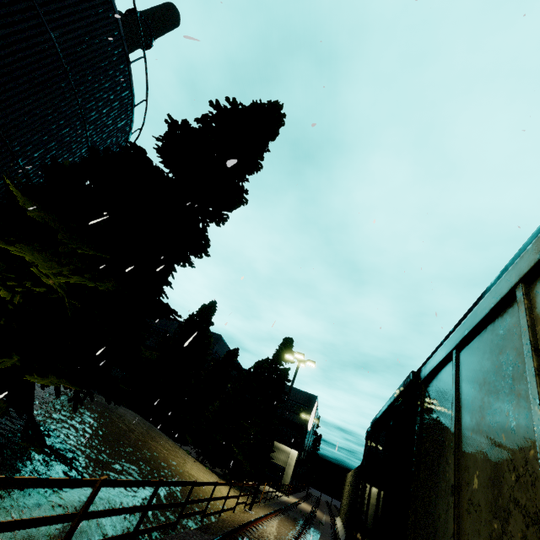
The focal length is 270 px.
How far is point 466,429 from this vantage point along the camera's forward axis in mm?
2551

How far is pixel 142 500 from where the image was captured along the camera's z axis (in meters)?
8.34

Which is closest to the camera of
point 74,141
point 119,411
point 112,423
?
point 74,141

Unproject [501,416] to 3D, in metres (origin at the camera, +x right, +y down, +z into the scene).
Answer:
(1.76, 1.11, 2.05)

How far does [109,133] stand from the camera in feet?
42.6

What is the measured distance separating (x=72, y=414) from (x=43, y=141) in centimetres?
1141

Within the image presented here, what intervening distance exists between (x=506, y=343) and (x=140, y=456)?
15454mm

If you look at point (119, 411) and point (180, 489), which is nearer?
point (180, 489)

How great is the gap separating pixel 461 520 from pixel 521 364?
4.84 feet

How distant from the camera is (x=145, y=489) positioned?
30.5 ft

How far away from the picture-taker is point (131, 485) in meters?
6.41

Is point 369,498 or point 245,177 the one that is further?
point 245,177

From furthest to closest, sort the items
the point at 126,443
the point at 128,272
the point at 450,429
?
the point at 126,443 > the point at 128,272 > the point at 450,429

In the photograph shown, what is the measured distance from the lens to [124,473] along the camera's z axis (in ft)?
31.0

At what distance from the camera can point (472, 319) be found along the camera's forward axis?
2803 mm

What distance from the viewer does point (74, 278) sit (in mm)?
6656

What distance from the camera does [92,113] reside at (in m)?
11.2

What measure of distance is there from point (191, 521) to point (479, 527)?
12.1m

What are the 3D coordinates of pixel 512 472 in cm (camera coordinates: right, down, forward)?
(161, 134, 179)

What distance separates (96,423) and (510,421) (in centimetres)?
1626

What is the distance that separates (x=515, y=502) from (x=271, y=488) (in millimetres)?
44323

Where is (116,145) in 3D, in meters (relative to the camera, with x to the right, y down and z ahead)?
(-8.21, -6.64, 14.40)

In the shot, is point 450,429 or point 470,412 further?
point 450,429
